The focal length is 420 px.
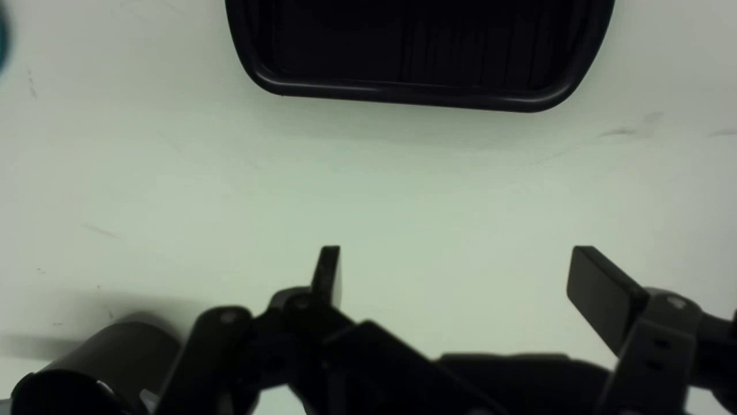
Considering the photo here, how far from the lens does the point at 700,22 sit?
28.8 cm

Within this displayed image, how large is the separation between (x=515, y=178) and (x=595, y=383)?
0.827ft

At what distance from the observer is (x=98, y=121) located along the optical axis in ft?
1.163

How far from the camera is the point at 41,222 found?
0.381m

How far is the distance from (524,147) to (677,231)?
5.18 inches

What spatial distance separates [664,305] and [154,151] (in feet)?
1.189

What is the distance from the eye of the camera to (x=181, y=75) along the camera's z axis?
338mm

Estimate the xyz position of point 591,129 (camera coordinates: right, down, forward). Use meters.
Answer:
(0.162, -0.059, 0.310)

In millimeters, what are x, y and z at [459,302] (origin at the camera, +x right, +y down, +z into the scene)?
(73, 77, 350)

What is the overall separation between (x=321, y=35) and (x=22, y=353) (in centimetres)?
41.7

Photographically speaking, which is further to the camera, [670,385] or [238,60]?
[238,60]

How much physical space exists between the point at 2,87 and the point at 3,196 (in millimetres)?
96

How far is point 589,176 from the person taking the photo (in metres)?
0.317

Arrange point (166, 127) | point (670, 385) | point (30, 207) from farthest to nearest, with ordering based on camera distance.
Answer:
point (30, 207), point (166, 127), point (670, 385)

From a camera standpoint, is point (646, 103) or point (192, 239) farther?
point (192, 239)

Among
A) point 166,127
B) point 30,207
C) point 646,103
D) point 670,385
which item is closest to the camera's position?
point 670,385

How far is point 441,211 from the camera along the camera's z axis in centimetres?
33.6

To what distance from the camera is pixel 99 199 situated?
36.9cm

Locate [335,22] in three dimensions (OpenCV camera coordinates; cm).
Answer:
(-2.6, -14.0, 31.6)

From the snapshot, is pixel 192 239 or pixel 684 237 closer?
pixel 684 237

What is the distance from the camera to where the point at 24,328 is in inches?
16.00

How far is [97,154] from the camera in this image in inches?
14.20

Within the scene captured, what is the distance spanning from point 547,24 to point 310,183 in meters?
0.210
